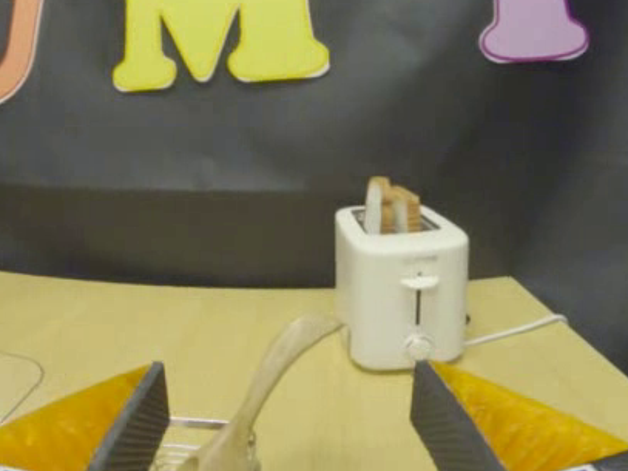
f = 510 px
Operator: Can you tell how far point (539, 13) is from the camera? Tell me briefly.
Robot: The scene depth at point (539, 13) is 58.0 cm.
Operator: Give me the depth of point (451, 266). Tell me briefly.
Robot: The scene depth at point (451, 266) is 49.2 cm.
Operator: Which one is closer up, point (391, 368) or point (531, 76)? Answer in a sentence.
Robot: Between point (391, 368) and point (531, 76), the one more in the foreground is point (391, 368).
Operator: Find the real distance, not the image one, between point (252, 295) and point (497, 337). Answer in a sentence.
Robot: The real-world distance between point (252, 295) and point (497, 337) is approximately 36.9 cm.
